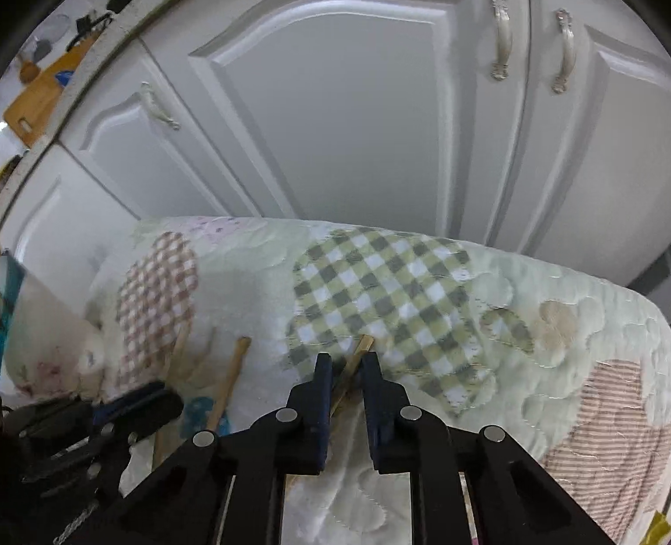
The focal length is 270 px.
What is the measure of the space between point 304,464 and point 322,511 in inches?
2.46

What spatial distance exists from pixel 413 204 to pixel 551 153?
9.26 inches

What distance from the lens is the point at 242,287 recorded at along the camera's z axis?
16.1 centimetres

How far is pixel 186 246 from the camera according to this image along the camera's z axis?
197 millimetres

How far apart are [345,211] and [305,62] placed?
0.907ft

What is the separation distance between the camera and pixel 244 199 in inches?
19.63

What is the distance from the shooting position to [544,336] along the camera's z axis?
3.91 inches

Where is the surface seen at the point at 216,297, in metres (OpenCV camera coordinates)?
(-0.078, 0.015, 0.164)

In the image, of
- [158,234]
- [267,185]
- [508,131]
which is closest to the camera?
[158,234]

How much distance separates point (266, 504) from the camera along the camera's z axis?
0.042 metres

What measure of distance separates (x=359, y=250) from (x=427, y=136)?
240 millimetres

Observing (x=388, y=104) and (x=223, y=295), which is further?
(x=388, y=104)

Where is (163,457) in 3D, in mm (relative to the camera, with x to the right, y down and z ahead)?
(-114, 117, 118)

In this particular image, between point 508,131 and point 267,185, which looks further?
point 267,185

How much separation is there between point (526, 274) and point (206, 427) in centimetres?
19.5

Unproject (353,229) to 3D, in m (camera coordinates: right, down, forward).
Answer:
(0.011, -0.026, 0.160)

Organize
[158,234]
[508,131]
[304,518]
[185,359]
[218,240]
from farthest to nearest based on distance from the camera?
[508,131], [158,234], [218,240], [185,359], [304,518]

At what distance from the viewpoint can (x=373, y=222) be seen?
0.482m

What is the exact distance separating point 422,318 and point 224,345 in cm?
11.1

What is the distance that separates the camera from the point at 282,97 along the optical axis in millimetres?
283

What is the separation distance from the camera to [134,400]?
0.098 metres

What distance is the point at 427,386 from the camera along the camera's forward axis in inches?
4.23

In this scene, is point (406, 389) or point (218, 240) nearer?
point (406, 389)
